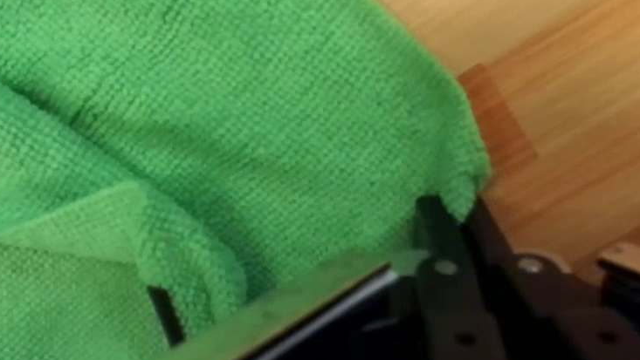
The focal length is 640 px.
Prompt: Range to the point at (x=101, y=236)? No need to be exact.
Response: 17 centimeters

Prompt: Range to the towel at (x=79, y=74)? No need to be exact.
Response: 17 centimeters

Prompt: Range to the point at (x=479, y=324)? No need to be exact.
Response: 10 centimeters

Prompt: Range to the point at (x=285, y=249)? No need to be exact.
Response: 17 centimeters

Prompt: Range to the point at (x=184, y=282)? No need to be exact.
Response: 17 centimeters

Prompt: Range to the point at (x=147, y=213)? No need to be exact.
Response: 16 centimeters

